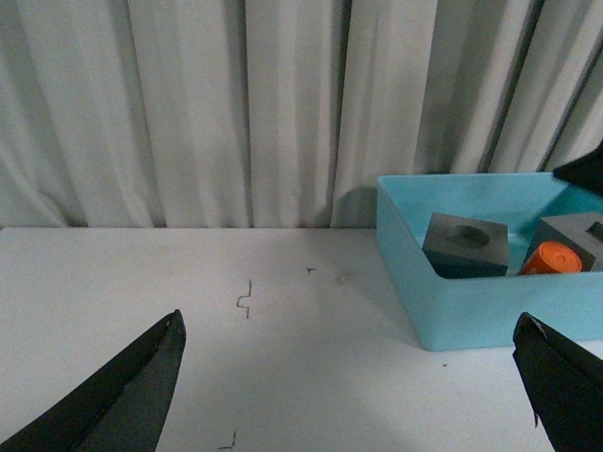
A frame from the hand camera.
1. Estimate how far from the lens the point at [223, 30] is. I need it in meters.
0.481m
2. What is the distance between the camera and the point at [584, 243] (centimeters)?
45.5cm
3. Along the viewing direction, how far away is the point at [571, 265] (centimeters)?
41.1cm
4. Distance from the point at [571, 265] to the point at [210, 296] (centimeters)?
40.4cm
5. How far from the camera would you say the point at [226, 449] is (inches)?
13.2in
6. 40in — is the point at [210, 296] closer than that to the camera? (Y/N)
Y
